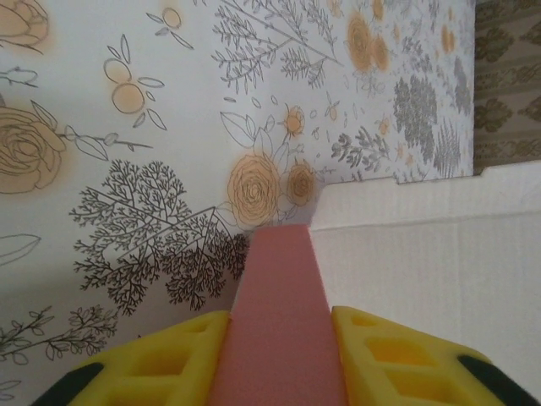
**Question:** The spot at (521, 227) nearer to the lens than the spot at (90, 159)? Reply YES or NO.
**Answer:** NO

**Question:** Using depth, how far is the spot at (385, 216) from the spot at (90, 159)?
**Answer:** 0.142 meters or so.

**Question:** Find how much deeper the spot at (169, 129) is than the spot at (195, 359) in this image.
**Answer:** Close to 0.073 meters.

**Question:** I want to know how far the spot at (352, 228) is from the camera.
**Answer:** About 0.181 meters from the camera.

**Question:** i need the depth for the spot at (385, 216)
**Answer:** Depth: 0.178 meters.

**Question:** Is the gap between the camera and the spot at (460, 303) smaller than 0.077 meters? Reply YES or NO.
**Answer:** NO

